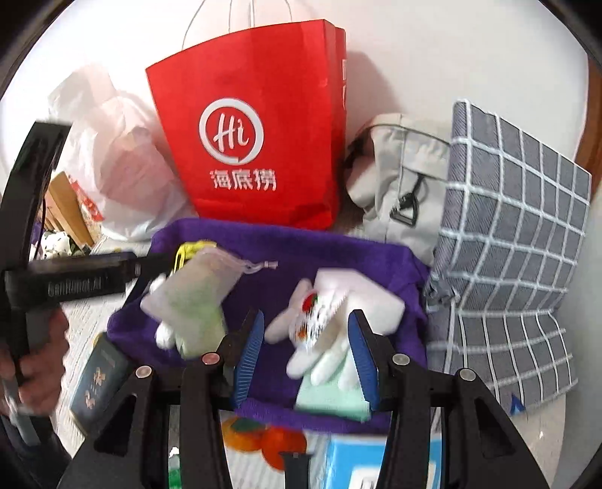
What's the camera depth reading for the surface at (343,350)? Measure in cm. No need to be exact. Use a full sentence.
Along the camera's viewing axis, the surface at (343,350) is 19 centimetres out.
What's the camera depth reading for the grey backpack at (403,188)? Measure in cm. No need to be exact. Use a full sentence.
Along the camera's viewing axis, the grey backpack at (403,188) is 24 centimetres out.
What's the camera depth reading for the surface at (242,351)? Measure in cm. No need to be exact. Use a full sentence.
Along the camera's viewing axis, the surface at (242,351) is 8 centimetres out.
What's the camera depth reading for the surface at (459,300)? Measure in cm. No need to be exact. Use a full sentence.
Along the camera's viewing axis, the surface at (459,300) is 20 centimetres out.
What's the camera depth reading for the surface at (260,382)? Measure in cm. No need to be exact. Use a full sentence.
Along the camera's viewing axis, the surface at (260,382) is 20 centimetres out.
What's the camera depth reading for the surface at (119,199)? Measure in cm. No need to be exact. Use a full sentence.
Along the camera's viewing axis, the surface at (119,199) is 25 centimetres out.
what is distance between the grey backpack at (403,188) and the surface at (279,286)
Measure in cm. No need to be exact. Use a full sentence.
The segment joining the grey backpack at (403,188) and the surface at (279,286) has a length of 18 centimetres.
